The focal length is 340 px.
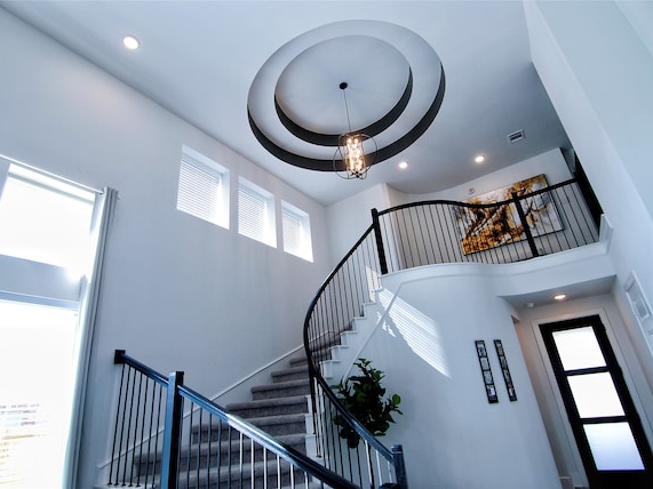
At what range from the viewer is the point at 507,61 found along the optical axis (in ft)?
14.7

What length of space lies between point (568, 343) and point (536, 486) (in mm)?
2430

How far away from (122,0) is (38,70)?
44.3 inches

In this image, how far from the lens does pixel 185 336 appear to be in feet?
13.0

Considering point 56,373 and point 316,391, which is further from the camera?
point 316,391

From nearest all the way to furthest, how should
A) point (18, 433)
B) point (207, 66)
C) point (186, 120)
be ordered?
point (18, 433) < point (207, 66) < point (186, 120)

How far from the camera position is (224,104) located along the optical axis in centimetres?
478

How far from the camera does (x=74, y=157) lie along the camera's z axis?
355 cm

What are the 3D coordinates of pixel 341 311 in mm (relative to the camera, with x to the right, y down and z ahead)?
(277, 1250, 6434)

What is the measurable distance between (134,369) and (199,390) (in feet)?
2.96

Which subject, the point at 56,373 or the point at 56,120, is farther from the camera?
the point at 56,120

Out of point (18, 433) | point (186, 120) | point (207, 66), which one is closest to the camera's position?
point (18, 433)

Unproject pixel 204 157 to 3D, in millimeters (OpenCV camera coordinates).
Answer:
(-1828, -1308, 5135)

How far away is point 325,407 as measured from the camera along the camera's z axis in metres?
3.86

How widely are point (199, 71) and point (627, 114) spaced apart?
4331 millimetres

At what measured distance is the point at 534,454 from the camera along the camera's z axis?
12.8ft

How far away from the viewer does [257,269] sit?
536cm

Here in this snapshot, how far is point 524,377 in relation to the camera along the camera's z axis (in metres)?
4.43

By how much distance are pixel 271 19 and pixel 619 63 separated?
3.22 m

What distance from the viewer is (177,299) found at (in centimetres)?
403

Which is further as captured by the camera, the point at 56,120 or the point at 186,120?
the point at 186,120

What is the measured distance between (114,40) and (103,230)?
2.16 metres

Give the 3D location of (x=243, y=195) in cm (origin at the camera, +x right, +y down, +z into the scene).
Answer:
(-140, -82, 578)
